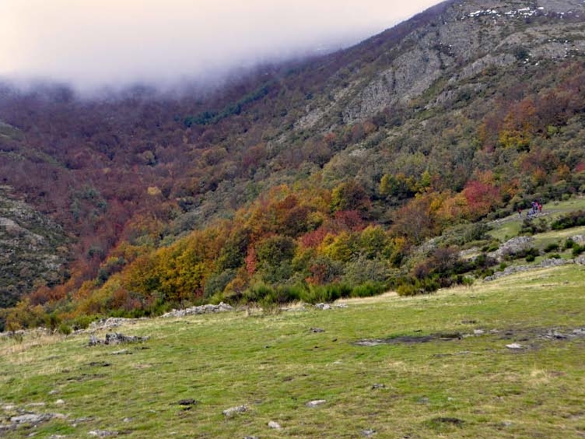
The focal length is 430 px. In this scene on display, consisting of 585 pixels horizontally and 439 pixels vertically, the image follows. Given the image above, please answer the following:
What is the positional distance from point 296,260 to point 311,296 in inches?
1803

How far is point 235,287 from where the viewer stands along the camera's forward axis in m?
69.4

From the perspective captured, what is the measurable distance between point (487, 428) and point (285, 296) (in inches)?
1062

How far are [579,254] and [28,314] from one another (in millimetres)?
75297

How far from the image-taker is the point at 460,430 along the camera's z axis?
6383 mm

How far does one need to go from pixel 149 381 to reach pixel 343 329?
7996mm

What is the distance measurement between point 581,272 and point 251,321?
1765cm

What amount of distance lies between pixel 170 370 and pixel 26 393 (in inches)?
140

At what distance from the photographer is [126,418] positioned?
8.82 meters

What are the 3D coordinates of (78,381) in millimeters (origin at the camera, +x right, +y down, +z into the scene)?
(-5848, 4437, 12488)

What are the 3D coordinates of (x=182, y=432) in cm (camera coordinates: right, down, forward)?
(-185, 361, 767)

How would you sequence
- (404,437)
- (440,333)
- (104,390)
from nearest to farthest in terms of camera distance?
(404,437), (104,390), (440,333)

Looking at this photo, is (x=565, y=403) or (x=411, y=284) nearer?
(x=565, y=403)

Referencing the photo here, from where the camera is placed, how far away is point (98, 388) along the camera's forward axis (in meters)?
11.5

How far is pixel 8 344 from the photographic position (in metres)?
23.1

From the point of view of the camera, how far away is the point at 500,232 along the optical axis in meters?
47.6

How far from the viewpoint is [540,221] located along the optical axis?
4349 cm

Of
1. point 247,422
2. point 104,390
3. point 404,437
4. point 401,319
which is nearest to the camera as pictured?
point 404,437

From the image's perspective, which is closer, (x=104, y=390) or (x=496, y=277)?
(x=104, y=390)

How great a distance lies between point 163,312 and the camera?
113 ft

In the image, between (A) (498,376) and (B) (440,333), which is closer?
(A) (498,376)

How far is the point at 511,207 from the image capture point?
63408 mm

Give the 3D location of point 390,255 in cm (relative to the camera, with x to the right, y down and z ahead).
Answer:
(1416, 517, 6178)
